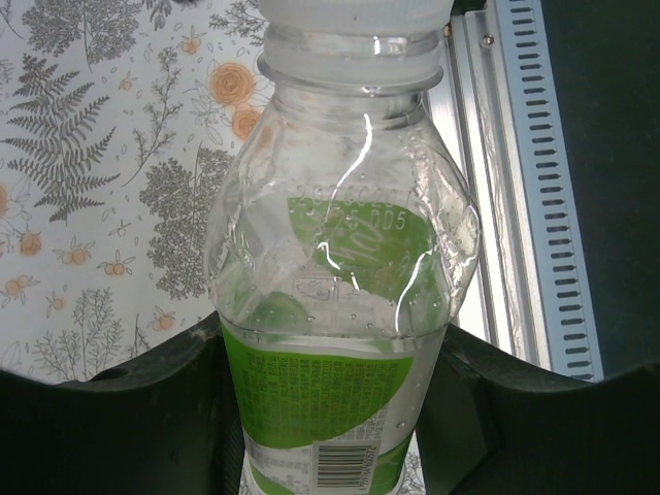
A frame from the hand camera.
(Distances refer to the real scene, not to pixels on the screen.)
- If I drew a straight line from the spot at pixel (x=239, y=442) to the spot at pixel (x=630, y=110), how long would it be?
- 40.9 centimeters
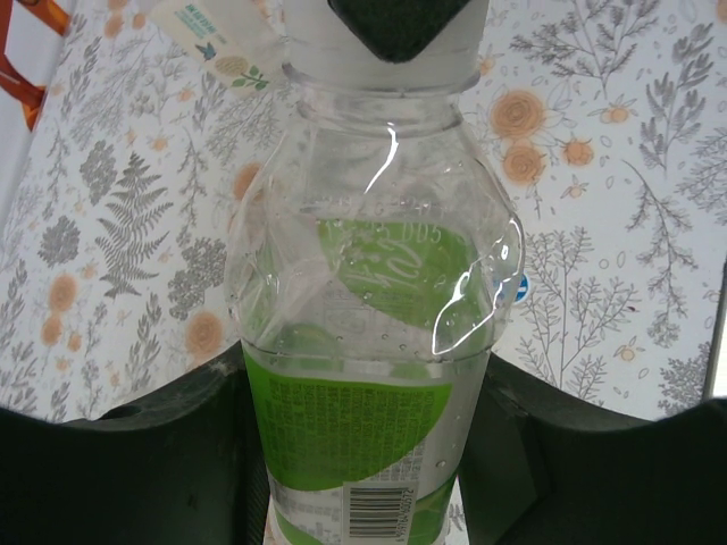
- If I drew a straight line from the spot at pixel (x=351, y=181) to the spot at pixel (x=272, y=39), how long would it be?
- 40.1 centimeters
